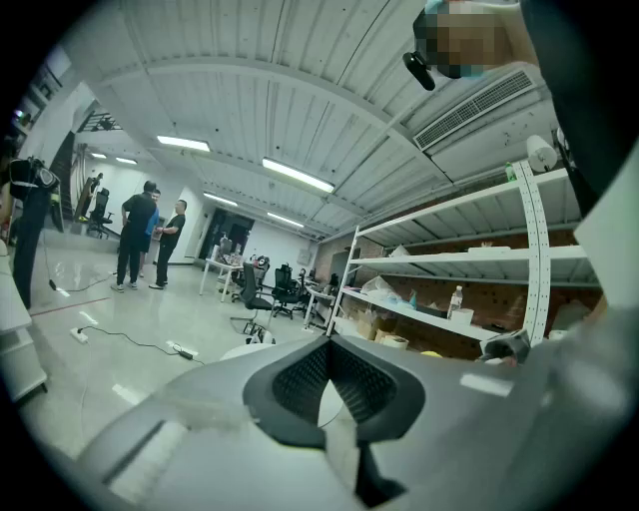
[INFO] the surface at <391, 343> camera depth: 42.9 inches
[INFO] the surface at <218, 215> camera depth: 185.2 inches
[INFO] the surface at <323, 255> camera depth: 197.5 inches
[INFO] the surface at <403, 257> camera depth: 46.7 inches
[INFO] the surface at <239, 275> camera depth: 133.9 inches
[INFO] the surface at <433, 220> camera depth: 45.3 inches
